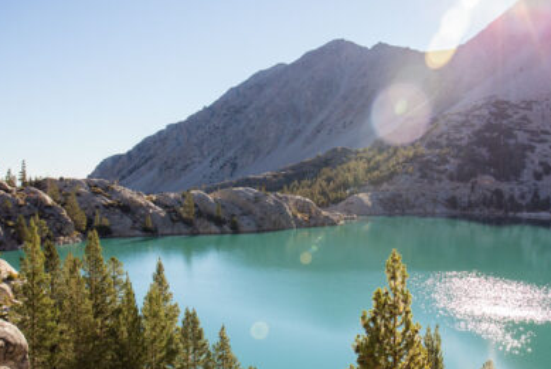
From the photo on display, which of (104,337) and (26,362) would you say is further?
(104,337)

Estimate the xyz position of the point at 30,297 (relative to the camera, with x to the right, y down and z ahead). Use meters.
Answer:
(-14.66, 7.06, 27.57)

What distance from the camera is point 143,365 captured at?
2840 centimetres

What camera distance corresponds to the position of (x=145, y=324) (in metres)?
29.9

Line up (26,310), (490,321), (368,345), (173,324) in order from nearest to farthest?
(368,345)
(26,310)
(173,324)
(490,321)

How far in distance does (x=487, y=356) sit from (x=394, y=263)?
37.1 meters

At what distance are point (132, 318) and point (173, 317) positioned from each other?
717 centimetres

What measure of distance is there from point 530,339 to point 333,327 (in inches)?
895

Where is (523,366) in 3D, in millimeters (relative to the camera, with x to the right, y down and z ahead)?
(24096, 17724, 36551)

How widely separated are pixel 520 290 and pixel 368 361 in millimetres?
64404

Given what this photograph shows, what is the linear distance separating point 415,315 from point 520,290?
78.3ft

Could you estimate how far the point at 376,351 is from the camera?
1027 cm

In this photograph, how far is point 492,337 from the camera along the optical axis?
43628 millimetres

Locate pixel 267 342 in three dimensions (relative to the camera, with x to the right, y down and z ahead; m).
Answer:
(-0.75, 17.94, 46.57)

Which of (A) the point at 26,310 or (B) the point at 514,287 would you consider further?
(B) the point at 514,287

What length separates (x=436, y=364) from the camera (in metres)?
22.7

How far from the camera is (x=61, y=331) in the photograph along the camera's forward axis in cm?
3045

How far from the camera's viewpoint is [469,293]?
61116mm

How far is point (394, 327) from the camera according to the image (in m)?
10.4

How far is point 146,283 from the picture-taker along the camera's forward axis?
2845 inches

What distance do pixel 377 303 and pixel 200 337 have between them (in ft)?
78.0

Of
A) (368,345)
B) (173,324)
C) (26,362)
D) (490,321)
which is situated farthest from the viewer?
(490,321)

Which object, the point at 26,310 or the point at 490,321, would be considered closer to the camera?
the point at 26,310
